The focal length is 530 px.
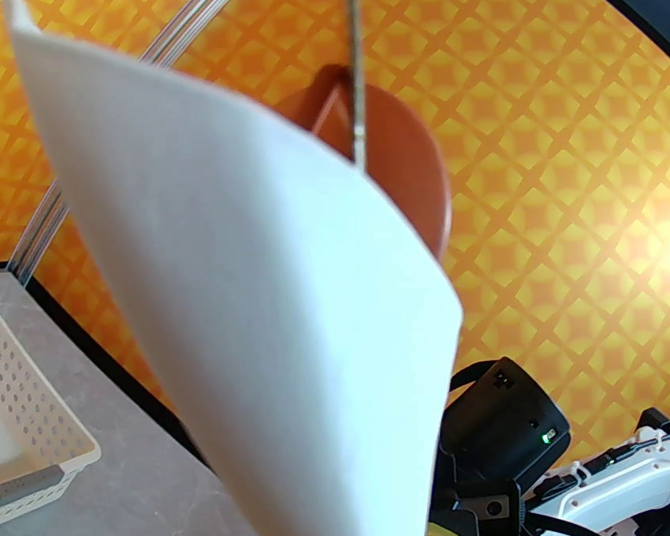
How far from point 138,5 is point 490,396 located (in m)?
0.651

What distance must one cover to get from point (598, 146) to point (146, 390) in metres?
0.757

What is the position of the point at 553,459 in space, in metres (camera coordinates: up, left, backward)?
(-0.106, -0.123, -0.264)

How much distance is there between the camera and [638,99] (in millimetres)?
665

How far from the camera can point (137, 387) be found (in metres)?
0.737

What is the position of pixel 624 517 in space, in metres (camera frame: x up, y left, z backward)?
(-0.190, -0.225, -0.328)

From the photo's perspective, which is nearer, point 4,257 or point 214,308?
point 214,308

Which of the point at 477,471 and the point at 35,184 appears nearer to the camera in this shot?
the point at 477,471

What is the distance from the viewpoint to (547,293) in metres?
0.688

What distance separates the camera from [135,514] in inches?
19.10

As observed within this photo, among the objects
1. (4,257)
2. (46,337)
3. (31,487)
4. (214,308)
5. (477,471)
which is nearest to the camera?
(214,308)

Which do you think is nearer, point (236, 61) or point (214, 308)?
point (214, 308)

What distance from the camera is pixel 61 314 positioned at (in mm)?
751

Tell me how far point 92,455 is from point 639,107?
0.822m

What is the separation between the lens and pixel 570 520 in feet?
0.978

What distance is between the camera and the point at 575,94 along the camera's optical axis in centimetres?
67.7

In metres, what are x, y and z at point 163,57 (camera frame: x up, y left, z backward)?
(0.313, 0.252, -0.705)

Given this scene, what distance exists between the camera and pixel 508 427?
24.8 centimetres

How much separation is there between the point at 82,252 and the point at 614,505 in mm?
769

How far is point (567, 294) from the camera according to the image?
68.5cm

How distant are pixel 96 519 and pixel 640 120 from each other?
34.02 inches

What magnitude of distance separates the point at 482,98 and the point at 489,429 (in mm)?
559

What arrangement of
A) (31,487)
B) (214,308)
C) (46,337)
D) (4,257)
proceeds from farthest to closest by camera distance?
(4,257) > (46,337) > (31,487) > (214,308)
